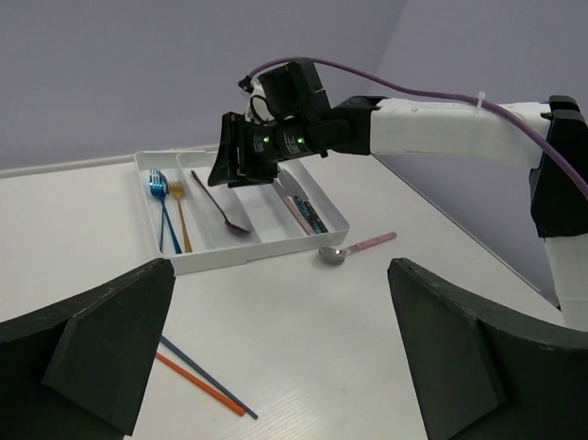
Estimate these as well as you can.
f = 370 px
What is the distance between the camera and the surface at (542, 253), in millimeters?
766 millimeters
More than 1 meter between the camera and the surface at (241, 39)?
nope
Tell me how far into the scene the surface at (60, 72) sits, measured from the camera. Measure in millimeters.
582 millimeters
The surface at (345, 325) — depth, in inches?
22.0 inches
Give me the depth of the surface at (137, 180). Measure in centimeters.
67.7 centimeters
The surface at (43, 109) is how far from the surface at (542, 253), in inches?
38.6 inches
